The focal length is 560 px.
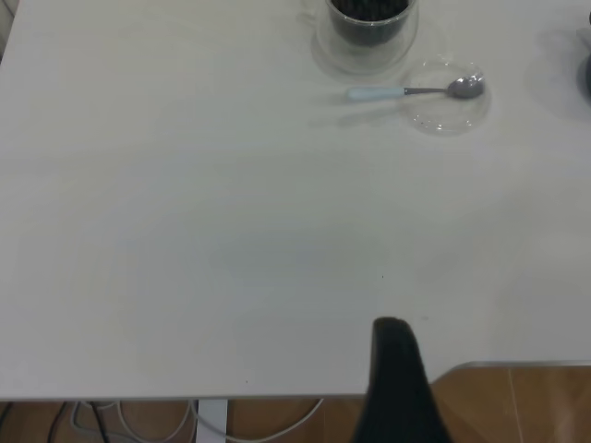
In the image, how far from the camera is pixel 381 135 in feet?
1.778

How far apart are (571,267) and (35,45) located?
56.1 cm

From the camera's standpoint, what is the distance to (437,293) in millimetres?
474

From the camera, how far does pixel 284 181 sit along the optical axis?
52.2cm

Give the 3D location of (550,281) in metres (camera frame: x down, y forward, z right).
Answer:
(0.045, 0.477, 0.208)

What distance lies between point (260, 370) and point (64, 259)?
0.644ft

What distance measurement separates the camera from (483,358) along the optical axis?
1.480 ft

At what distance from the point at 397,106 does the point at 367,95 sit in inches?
1.26

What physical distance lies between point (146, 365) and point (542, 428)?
3.385 feet

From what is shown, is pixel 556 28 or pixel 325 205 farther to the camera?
pixel 556 28

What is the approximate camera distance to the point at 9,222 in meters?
0.505

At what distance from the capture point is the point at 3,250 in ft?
1.622

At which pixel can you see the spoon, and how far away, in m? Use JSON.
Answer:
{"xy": [407, 90], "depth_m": 0.561}

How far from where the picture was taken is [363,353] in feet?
0.351

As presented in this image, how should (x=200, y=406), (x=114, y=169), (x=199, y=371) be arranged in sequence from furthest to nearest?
(x=200, y=406), (x=114, y=169), (x=199, y=371)

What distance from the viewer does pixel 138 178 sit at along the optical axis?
524 mm

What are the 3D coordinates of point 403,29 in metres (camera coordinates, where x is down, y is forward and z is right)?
(-0.208, 0.595, 0.106)
